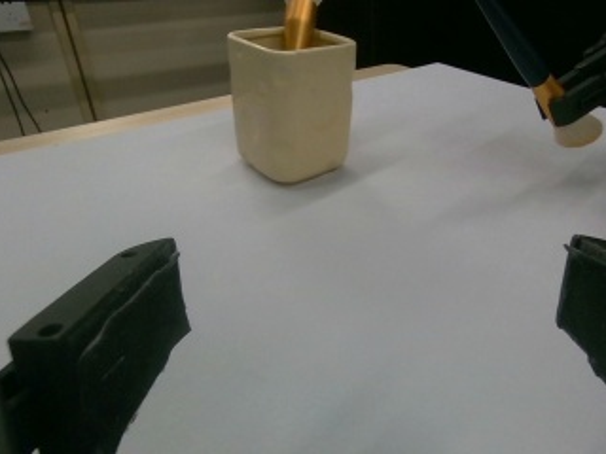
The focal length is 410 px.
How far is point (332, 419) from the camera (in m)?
0.18
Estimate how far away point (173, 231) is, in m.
0.29
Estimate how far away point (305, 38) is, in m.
0.34
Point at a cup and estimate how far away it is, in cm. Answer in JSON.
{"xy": [294, 101], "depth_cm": 30.0}
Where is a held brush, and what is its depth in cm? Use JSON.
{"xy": [534, 65], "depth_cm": 30.2}
